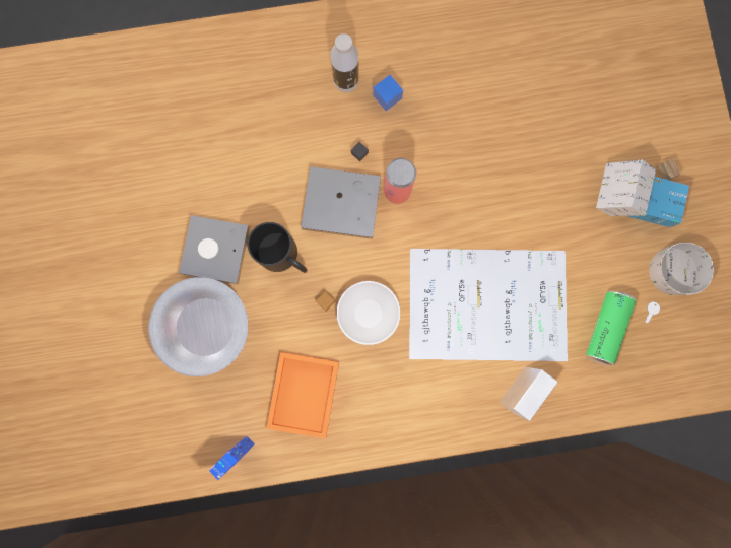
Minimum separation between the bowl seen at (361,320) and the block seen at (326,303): 1.5 cm
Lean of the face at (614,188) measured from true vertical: 35°
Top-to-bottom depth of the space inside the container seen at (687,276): 5.1 cm
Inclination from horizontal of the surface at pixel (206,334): 0°
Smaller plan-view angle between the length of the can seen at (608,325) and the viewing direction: 20°
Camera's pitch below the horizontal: 84°
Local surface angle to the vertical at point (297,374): 90°
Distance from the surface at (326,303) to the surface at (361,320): 7.6 cm
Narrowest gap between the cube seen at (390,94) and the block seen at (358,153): 8.6 cm
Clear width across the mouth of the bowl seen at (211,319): 17.4 cm
